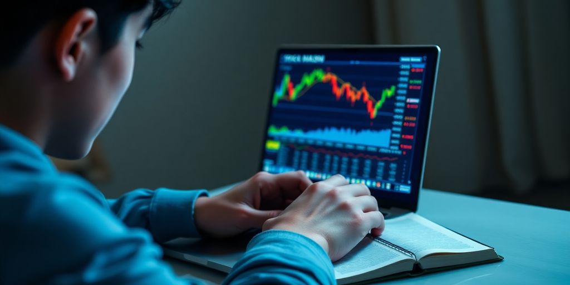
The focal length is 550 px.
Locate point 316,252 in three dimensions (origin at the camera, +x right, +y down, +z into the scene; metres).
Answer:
(0.04, 0.13, 0.63)

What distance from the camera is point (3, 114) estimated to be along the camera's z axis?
1.69 feet

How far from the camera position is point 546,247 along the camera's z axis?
2.62ft

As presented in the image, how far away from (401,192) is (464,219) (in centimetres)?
12

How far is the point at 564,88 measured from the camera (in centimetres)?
202

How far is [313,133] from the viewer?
1.10m

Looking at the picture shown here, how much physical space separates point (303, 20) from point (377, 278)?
1.90 metres

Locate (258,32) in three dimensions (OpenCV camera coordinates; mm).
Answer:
(-116, -474, 2383)

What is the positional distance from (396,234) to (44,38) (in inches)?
22.0

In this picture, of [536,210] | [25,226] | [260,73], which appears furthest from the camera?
[260,73]

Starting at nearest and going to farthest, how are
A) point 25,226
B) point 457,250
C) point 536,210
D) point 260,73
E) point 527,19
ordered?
point 25,226 → point 457,250 → point 536,210 → point 527,19 → point 260,73

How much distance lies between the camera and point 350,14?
2570 millimetres

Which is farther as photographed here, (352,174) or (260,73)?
(260,73)

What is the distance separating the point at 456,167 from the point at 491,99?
0.31 metres

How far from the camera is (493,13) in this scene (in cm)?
203

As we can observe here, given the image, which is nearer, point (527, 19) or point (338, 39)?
point (527, 19)

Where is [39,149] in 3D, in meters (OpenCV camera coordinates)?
(-0.22, 0.01, 0.49)

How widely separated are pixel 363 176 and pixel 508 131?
1.30 m

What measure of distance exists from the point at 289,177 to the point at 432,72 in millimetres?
301

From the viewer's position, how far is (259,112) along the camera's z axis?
2.47 metres

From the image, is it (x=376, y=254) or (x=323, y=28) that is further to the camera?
(x=323, y=28)

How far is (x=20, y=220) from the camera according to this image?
41cm

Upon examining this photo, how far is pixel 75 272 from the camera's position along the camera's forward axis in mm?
418
